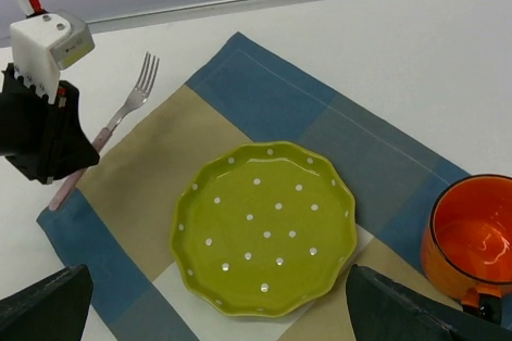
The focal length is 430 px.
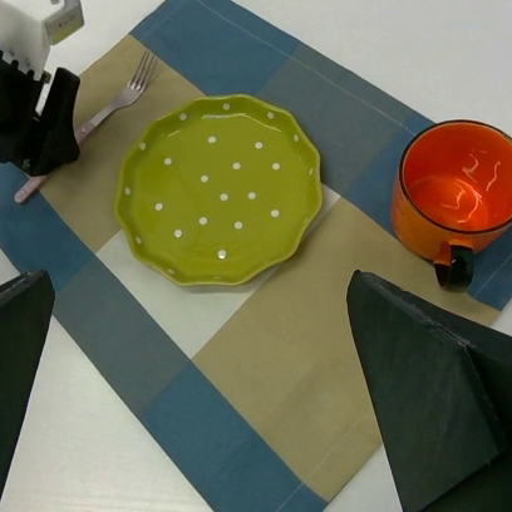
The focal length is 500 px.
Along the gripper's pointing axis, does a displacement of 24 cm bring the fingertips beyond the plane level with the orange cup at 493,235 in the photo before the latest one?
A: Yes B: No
A: Yes
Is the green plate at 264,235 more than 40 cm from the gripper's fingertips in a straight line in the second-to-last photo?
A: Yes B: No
B: No
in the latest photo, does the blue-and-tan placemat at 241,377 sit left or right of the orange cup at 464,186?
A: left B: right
A: left
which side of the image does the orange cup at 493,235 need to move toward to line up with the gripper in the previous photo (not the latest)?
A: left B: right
A: left
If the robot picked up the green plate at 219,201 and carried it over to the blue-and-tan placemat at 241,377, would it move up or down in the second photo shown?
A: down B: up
A: down
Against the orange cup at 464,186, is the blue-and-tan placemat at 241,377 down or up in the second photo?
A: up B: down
B: down
